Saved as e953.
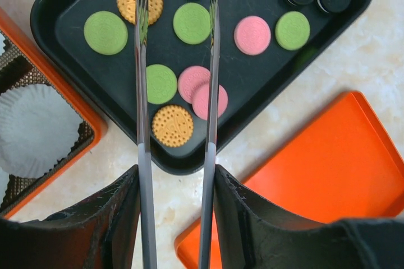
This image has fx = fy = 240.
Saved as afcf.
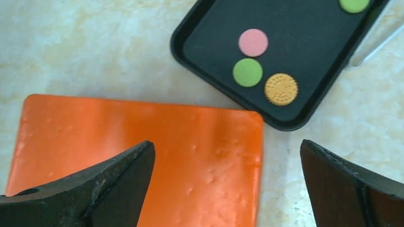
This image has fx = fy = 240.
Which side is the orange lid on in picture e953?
right
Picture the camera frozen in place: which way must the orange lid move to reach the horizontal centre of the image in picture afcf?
right
